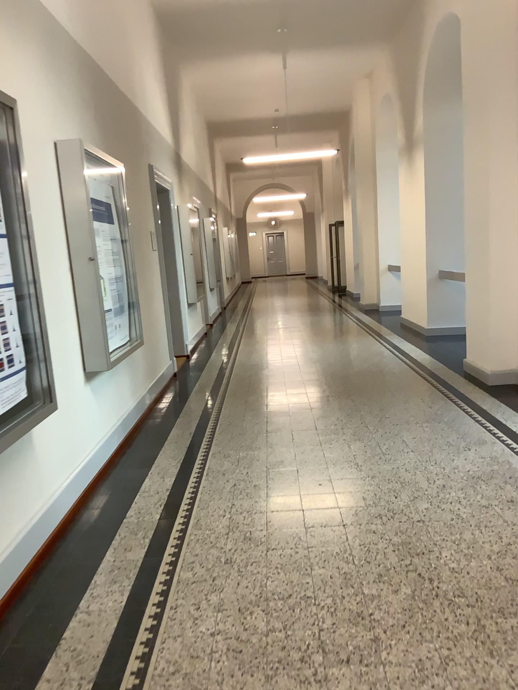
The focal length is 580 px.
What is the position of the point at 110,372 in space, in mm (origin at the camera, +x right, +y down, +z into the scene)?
(-1123, 218, 4328)

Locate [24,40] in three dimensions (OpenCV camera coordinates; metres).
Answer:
(-1.29, -1.66, 3.16)

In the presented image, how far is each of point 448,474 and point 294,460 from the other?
1.00 m

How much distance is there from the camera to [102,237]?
4.18 metres

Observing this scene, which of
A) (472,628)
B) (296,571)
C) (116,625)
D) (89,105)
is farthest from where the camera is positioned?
(89,105)

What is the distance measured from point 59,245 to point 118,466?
1.60m

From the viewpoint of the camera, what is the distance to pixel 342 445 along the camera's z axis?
416cm

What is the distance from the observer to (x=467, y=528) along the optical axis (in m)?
2.85

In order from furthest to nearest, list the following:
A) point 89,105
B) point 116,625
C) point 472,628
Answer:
point 89,105
point 116,625
point 472,628

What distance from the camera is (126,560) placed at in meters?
2.78

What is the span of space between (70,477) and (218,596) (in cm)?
133

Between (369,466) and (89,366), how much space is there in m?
1.94

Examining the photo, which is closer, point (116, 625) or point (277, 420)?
point (116, 625)

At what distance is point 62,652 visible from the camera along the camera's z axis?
7.07 feet

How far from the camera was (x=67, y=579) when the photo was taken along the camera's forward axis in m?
2.64

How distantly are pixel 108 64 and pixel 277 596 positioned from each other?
445 centimetres

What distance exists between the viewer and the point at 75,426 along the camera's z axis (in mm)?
3531

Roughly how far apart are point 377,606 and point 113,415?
105 inches

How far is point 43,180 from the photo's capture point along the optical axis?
3.37 metres

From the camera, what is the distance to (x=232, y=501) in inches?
132

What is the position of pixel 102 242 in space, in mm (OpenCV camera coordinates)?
(-1141, -728, 4172)

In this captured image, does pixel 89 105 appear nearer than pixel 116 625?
No

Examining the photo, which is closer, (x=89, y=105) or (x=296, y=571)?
(x=296, y=571)
